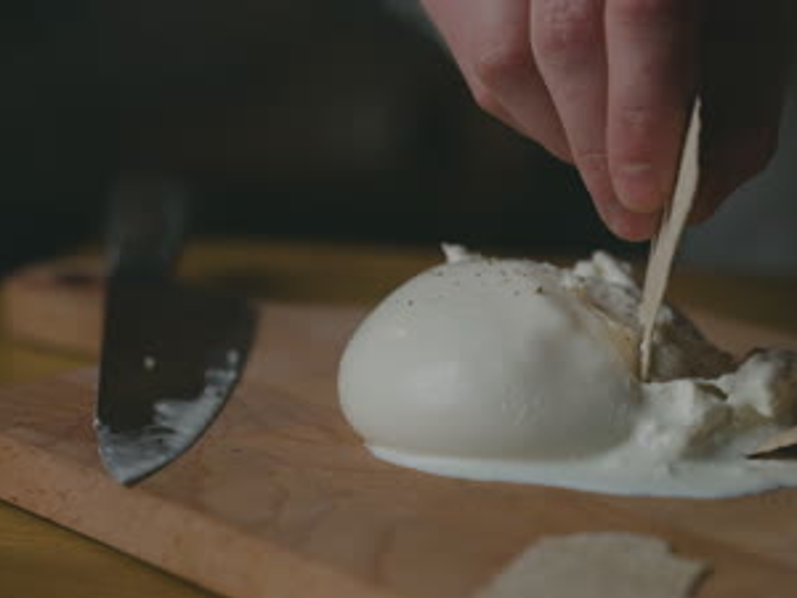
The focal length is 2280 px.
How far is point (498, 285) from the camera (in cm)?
74.2
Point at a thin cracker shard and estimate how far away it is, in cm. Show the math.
Position in the image: (670, 235)
Endpoints: (641, 378), (700, 99)
Span in pixels = sqrt((700 - 641)^2 + (378 - 99)^2) = 285 px
Physical span: about 9.0 cm
Depth = focal length * physical span / span in pixels = 2280 * 9.0 / 285 = 72.0 cm
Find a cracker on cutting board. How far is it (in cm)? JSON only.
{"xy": [588, 596], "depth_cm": 58.4}
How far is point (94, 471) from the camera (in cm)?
67.9
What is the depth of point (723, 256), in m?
1.206
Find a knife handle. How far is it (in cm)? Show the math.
Position in the image: (147, 229)
Endpoints: (136, 280), (155, 179)
Span in pixels = sqrt((155 - 136)^2 + (280 - 179)^2) = 103 px
Physical span: about 4.6 cm
Depth = focal length * physical span / span in pixels = 2280 * 4.6 / 103 = 101.8 cm
